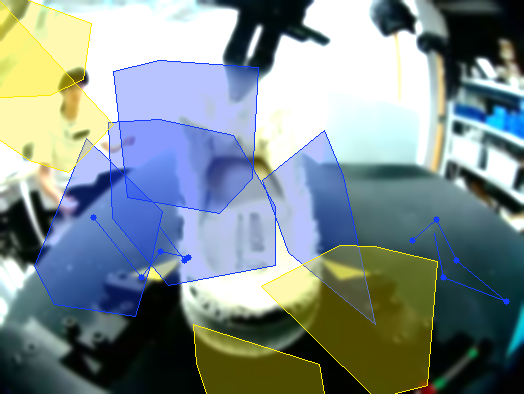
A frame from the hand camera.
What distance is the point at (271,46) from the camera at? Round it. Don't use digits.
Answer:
fourteen centimetres
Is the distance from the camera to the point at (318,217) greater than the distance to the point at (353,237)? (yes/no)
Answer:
yes
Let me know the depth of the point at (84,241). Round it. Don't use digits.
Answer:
fourteen centimetres
